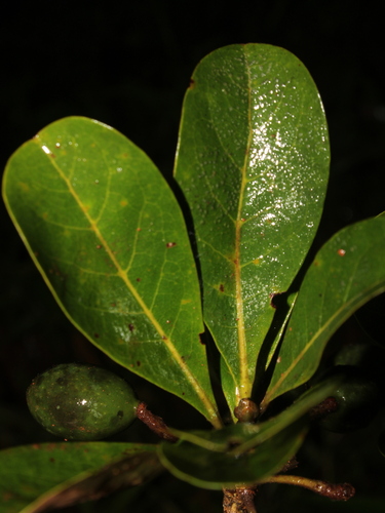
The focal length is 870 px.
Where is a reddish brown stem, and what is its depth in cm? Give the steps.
Location: (318, 486)
Edge pixels: (271, 477), (353, 494)
Apparent size = sqrt((353 - 271)**2 + (494 - 477)**2) = 84 px
True size ~ 1.8 cm
Depth = focal length * true size / apparent size = 870 * 1.8 / 84 = 18.6 cm
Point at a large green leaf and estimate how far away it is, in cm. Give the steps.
Location: (249, 192)
Edge pixels: (231, 407), (259, 44)
Apparent size = sqrt((259 - 231)**2 + (407 - 44)**2) = 364 px
True size ~ 8.3 cm
Depth = focal length * true size / apparent size = 870 * 8.3 / 364 = 19.8 cm
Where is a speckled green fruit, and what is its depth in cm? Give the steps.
Location: (81, 401)
Edge pixels: (27, 395), (136, 407)
Apparent size = sqrt((136 - 27)**2 + (407 - 395)**2) = 110 px
True size ~ 2.3 cm
Depth = focal length * true size / apparent size = 870 * 2.3 / 110 = 18.2 cm
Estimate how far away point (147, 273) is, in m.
0.190
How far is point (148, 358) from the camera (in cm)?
19.0
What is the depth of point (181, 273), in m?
0.190
